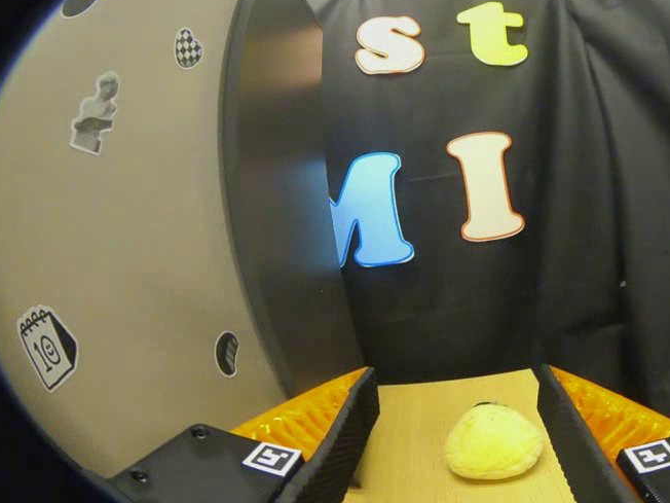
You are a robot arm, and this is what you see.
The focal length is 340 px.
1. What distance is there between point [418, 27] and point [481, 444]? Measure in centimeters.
115.2
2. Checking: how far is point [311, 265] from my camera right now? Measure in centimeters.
50.4
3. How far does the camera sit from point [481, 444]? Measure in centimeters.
40.2
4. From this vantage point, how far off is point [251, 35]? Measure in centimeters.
29.5
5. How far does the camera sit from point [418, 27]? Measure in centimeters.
73.6
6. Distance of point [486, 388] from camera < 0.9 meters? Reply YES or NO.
YES
